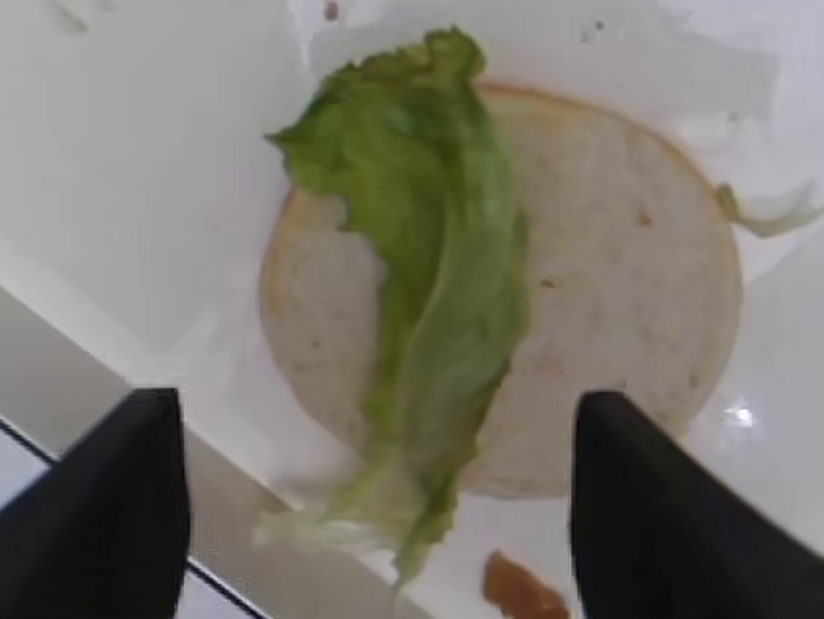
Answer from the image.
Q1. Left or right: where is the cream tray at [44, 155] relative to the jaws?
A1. That's left.

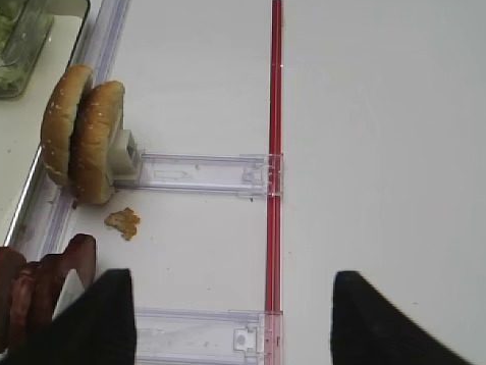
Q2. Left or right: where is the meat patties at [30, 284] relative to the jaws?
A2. That's left.

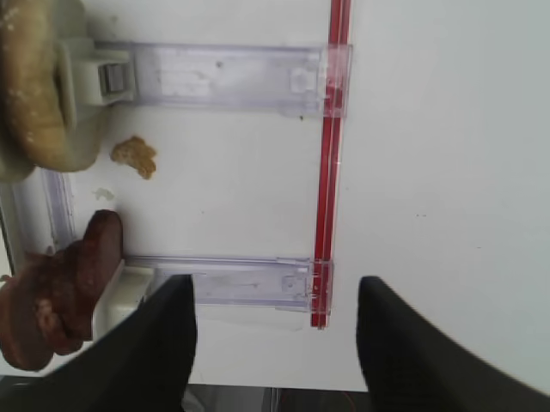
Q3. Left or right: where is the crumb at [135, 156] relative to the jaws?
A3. That's left.

